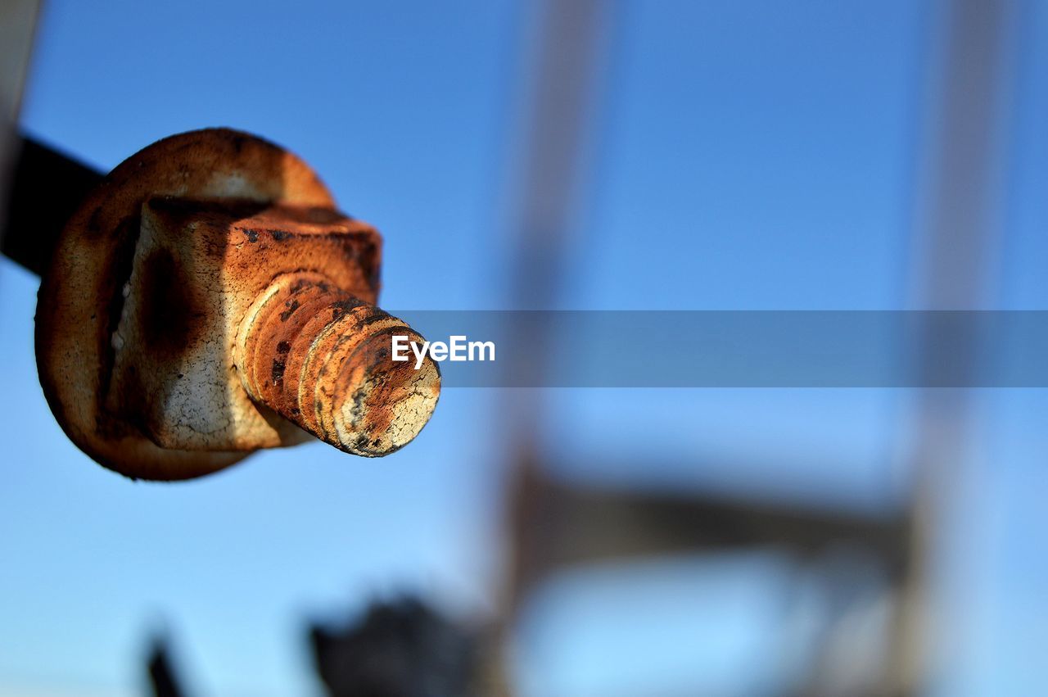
camera range to the bolt thread - 6.7 inches
the rusty bolt z-depth - 7.2 inches
true distance the rusty bolt near column 223, row 314 to pixel column 325, row 393 - 0.9 inches
straight-line distance the bolt thread near column 336, row 366 to the round metal flange near column 108, row 270 - 1.3 inches
dist pixel column 138, row 272 to pixel column 131, row 429 - 0.8 inches
the round metal flange distance from lens - 7.1 inches
distance camera to pixel column 331, row 409 - 6.7 inches
